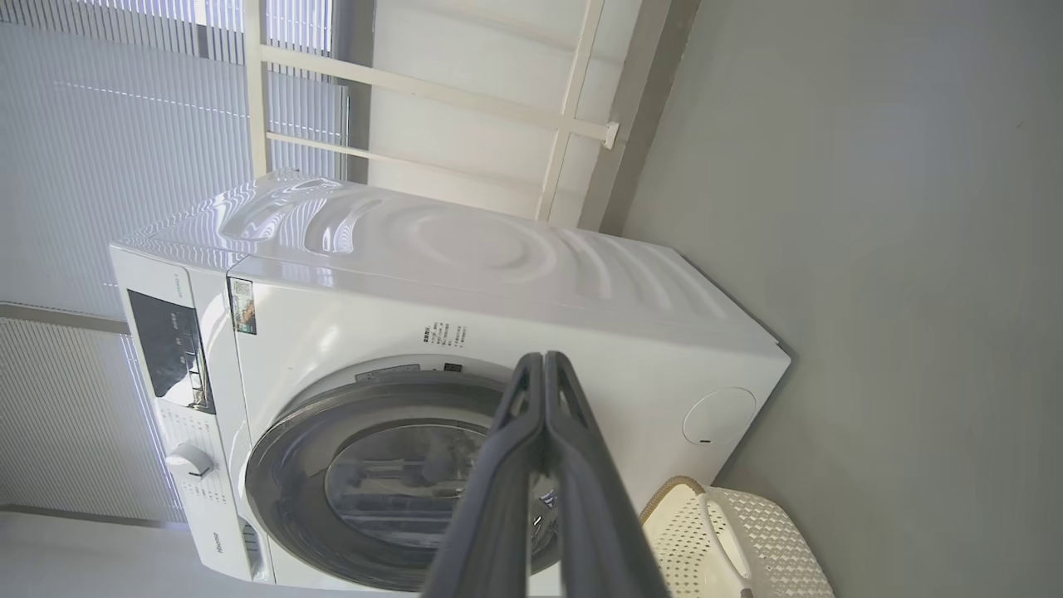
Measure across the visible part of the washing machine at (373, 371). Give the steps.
Actual size ≈ 76.0 cm
Edge pixels: (165, 449), (680, 257)
Size in pixels = √((680 - 165)² + (449 - 257)²) = 550 px
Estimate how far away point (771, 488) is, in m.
0.52
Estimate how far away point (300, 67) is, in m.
0.83
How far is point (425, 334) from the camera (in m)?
0.42
